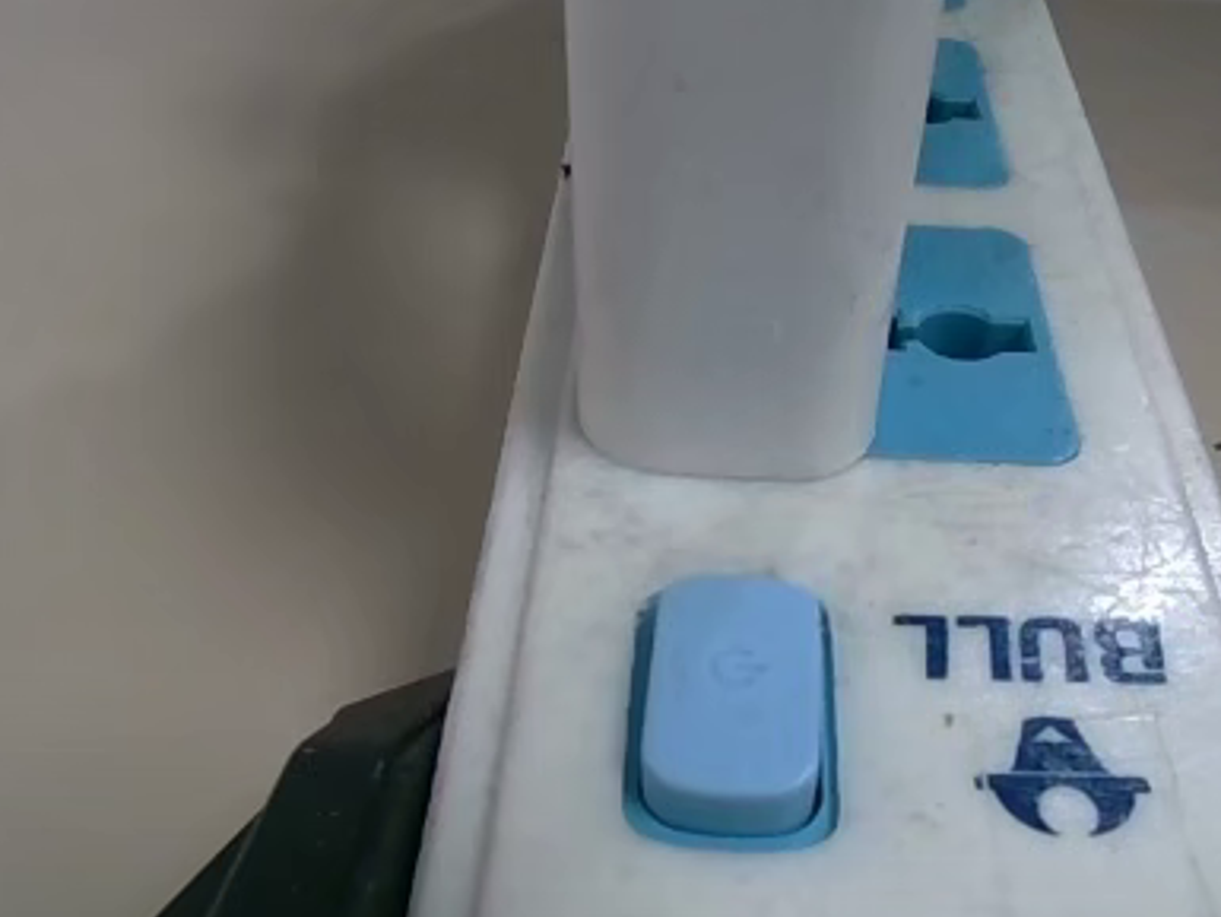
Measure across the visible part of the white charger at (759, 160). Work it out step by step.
Physical size ≈ 2.3 cm
Edge pixels: (569, 160), (914, 160)
Size in the image = 914 - 569 = 345 px
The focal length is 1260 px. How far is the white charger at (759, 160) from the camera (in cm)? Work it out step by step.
Depth = focal length × physical size / size in the image = 1260 × 2.3 / 345 = 8.4 cm
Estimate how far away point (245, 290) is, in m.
0.150
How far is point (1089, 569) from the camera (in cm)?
9.0
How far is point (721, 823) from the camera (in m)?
0.074
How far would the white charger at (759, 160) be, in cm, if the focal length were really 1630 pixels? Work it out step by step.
Depth = focal length × physical size / size in the image = 1630 × 2.3 / 345 = 10.9 cm
